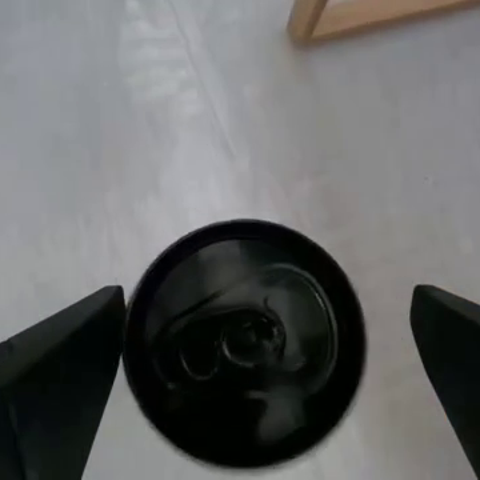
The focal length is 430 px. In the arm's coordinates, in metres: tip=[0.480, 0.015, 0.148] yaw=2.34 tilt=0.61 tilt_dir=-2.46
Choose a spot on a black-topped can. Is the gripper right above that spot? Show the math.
Black-topped can: pixel (242, 343)
Going straight down, the gripper lands at: (271, 314)
Error right in the picture ≈ -0.008 m
Error up in the picture ≈ -0.006 m
Picture right, in the arm's axes = (cos(yaw), sin(yaw)) = (cos(2.34), sin(2.34)) = (-0.696, 0.718)
Picture up, in the arm's axes = (-sin(yaw), cos(yaw)) = (-0.718, -0.696)
Move = error right * picture right + error up * picture up = -0.008 * (-0.696, 0.718) + (-0.006) * (-0.718, -0.696) = (0.010, -0.002) m
Goal = tip + move = (0.480, 0.015) + (0.010, -0.002) = (0.490, 0.013) m
Distance to move = sqrt(0.010^2 + (-0.002)^2) = 0.010 m
Lined up (within 0.02 m)? 0.010 < 0.02, so yes
